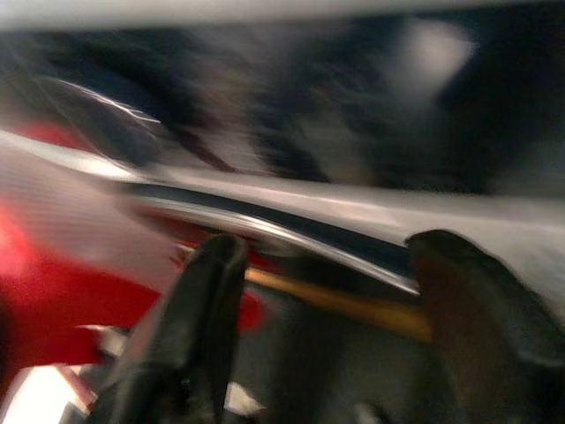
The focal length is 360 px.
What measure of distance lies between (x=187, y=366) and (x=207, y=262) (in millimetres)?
23

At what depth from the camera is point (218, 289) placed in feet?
0.226

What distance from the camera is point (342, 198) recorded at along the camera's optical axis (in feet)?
0.504

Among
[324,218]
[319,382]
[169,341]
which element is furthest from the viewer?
[319,382]

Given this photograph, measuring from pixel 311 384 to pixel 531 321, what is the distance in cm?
85.8

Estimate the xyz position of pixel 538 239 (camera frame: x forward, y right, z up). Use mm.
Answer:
(123, 89, -11)

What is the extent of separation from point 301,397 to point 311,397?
0.023 meters

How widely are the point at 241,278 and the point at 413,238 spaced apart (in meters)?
0.049

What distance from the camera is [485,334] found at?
6.5 cm

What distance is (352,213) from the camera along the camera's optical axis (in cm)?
16.1

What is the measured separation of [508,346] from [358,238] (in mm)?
122

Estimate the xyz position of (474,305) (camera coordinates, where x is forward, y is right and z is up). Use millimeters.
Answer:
(68, 37, -18)

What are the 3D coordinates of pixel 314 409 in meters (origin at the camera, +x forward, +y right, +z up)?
(0.812, 0.073, -0.459)

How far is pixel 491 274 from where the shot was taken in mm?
68

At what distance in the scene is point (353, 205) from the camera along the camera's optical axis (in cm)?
15.5

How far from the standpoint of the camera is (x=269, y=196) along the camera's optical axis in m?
0.180

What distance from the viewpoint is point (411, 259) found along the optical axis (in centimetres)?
10.2

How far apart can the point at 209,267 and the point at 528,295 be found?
6.0 cm

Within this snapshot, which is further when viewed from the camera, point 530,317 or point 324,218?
point 324,218

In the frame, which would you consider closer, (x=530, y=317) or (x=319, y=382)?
(x=530, y=317)

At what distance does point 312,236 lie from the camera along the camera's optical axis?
0.189 m

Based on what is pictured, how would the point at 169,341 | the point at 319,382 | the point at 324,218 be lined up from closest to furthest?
the point at 169,341 < the point at 324,218 < the point at 319,382
